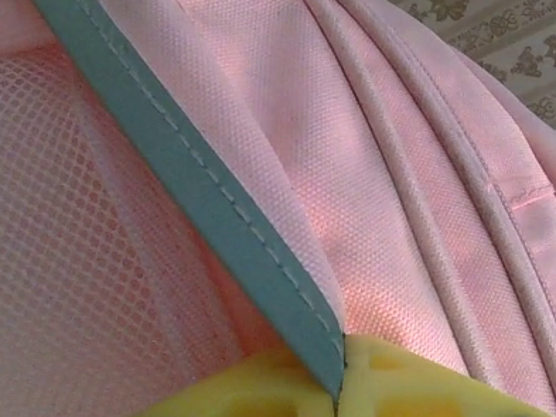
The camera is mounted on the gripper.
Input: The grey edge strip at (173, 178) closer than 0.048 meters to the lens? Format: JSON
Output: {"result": false}
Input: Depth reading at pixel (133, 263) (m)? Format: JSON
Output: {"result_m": 0.101}
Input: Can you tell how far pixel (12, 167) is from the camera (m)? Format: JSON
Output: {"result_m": 0.102}
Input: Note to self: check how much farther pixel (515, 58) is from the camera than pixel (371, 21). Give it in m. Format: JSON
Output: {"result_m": 0.646}
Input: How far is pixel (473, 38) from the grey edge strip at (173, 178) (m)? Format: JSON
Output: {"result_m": 0.825}
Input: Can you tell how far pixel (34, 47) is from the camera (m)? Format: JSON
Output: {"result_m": 0.100}
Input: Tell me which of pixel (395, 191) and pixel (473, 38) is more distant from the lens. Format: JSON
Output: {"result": "pixel (473, 38)"}
